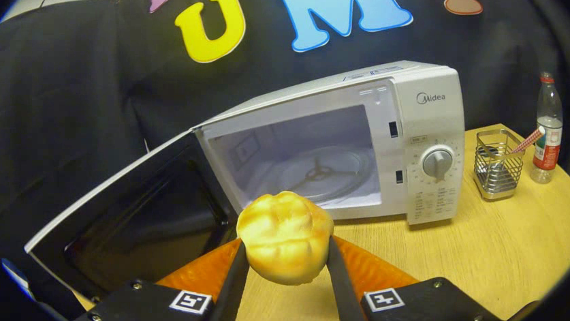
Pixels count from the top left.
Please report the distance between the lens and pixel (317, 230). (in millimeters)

The camera is 133 mm from pixel (317, 230).

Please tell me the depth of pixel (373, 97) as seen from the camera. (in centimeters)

That's 23.0 cm.

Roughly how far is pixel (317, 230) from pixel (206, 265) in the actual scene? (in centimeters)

About 7.1 cm apart.

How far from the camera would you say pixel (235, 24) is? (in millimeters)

561 mm.

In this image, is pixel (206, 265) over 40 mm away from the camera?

yep

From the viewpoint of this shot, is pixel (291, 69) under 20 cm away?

nope

